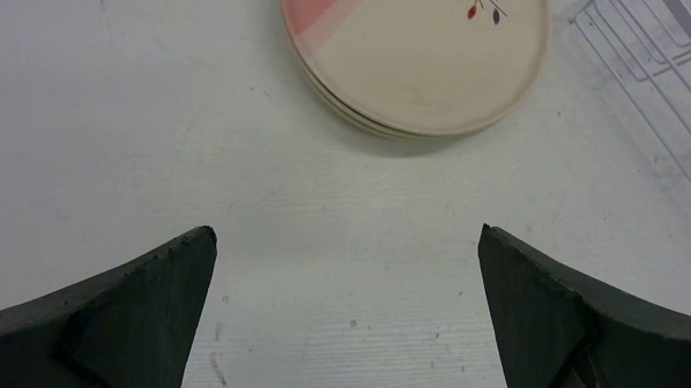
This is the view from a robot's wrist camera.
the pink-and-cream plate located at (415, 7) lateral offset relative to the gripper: Right by 45 millimetres.
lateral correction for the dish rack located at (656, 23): Right.
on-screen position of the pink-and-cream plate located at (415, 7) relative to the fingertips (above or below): Above.
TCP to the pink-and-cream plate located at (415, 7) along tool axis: 236 millimetres.
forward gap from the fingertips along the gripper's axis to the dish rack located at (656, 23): 311 millimetres.
